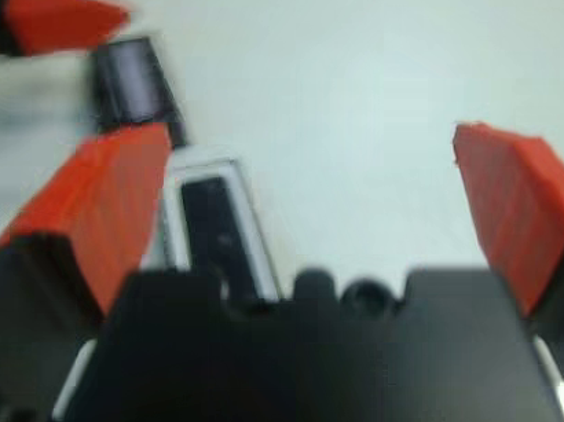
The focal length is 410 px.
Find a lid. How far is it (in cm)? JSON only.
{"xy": [135, 83], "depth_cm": 27.3}
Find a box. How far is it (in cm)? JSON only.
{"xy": [185, 227], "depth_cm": 21.7}
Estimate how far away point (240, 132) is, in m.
0.29
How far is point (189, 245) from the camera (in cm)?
21.0
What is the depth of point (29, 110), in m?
0.28
